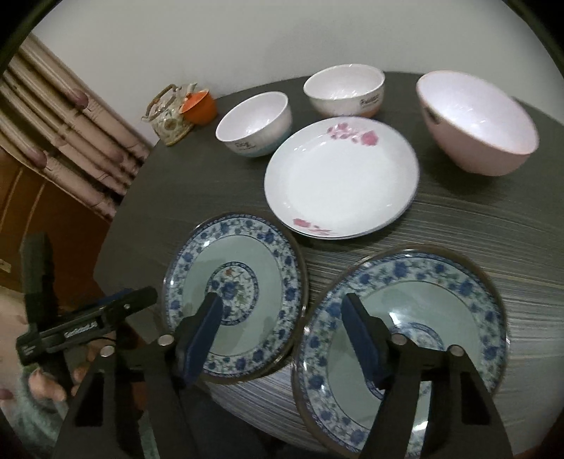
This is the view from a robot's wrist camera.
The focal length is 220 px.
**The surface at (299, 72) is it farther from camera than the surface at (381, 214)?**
Yes.

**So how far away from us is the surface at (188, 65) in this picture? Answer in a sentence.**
The depth of the surface at (188, 65) is 39cm.

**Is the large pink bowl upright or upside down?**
Upright

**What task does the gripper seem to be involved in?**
It seems to be handling or arranging dishes on a table.

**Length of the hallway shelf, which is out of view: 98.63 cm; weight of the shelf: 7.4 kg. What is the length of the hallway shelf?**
The hallway shelf is 98.63 cm long.

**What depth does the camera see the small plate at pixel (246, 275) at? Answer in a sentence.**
The z-distance from the camera to the small plate at pixel (246, 275) is 23cm.

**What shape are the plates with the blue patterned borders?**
They are round.

